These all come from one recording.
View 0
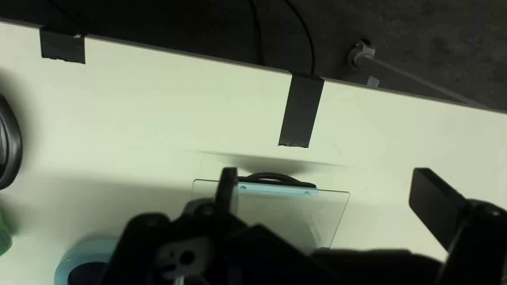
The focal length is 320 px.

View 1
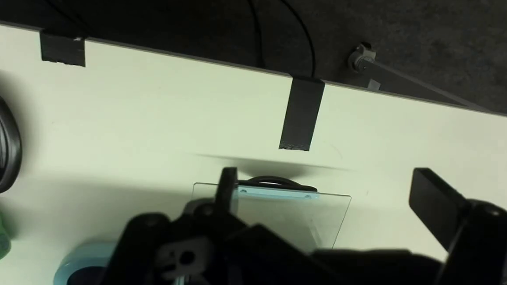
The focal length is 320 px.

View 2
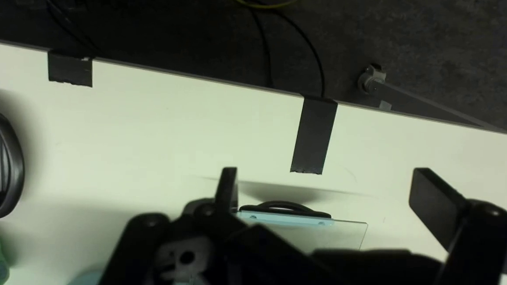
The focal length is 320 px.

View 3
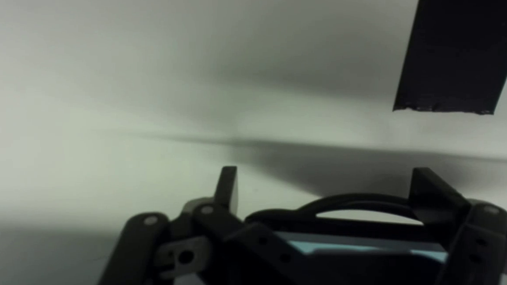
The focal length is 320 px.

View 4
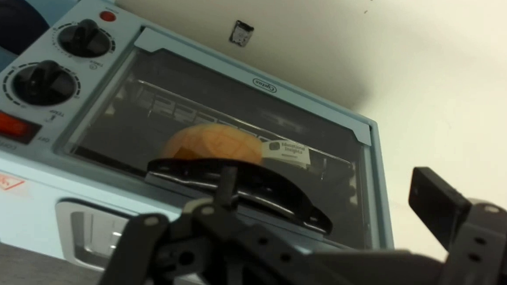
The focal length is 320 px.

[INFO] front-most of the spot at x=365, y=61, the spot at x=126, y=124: The spot at x=126, y=124
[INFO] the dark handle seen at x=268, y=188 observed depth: 224 millimeters
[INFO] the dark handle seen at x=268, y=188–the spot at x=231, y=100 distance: 109 millimeters
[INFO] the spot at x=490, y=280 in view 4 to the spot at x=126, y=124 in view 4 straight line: 235 millimeters
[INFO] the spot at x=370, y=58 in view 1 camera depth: 1078 millimeters
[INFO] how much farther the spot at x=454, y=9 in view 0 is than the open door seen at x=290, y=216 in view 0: 578 millimeters
